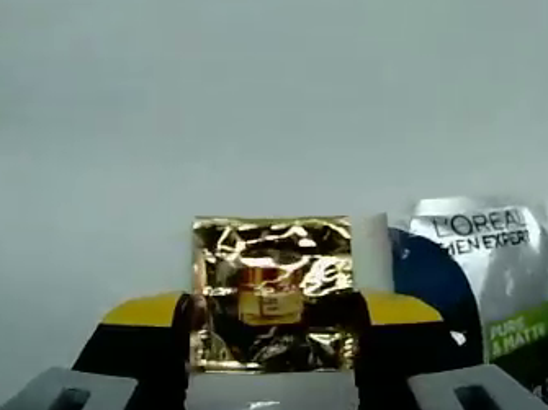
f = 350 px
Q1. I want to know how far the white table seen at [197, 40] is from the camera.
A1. The camera sees the white table seen at [197, 40] at a depth of 18.1 centimetres.

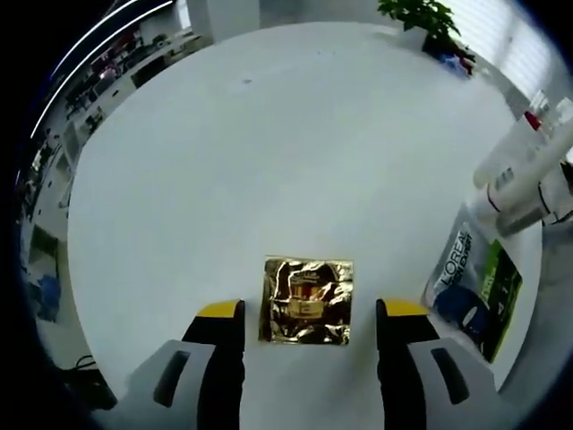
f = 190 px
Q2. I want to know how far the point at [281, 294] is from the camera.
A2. The camera sees the point at [281, 294] at a depth of 12.6 centimetres.

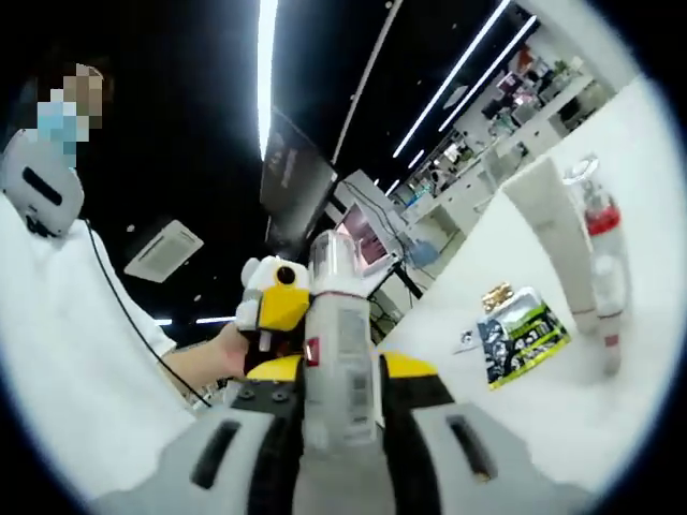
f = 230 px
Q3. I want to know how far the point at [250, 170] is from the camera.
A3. The camera sees the point at [250, 170] at a depth of 256.7 centimetres.

